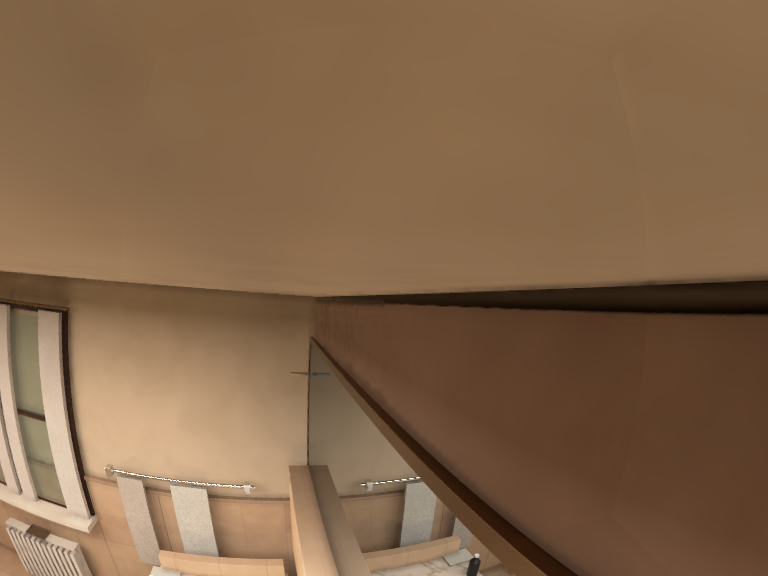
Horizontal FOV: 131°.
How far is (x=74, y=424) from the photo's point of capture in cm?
144.4

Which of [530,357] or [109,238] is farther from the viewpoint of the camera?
[530,357]

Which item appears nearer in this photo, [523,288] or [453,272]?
[453,272]

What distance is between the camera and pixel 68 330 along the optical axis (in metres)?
1.50

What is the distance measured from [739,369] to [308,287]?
615 mm

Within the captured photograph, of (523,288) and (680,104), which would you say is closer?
(680,104)

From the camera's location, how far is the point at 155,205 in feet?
0.25

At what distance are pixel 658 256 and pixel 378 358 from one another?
2.146ft

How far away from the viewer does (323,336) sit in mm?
1538

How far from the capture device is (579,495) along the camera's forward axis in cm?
19.9

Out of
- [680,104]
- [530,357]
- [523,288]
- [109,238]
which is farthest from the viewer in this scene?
[523,288]

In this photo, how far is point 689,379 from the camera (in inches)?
5.39

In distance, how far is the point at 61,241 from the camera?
0.13m

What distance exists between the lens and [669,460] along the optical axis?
0.14 meters

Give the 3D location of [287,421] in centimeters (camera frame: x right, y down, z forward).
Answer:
(-61.4, 84.9, 196.1)

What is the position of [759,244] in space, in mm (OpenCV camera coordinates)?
(114, -13, 55)

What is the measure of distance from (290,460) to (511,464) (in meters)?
2.06

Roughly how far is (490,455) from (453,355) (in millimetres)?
140

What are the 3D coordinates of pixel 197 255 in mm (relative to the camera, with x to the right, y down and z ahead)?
(-117, -20, 188)

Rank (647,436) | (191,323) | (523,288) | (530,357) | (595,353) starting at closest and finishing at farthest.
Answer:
(647,436)
(595,353)
(530,357)
(523,288)
(191,323)

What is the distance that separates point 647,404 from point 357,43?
9.63 inches

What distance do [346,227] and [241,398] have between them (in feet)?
6.89

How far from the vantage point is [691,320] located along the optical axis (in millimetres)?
141
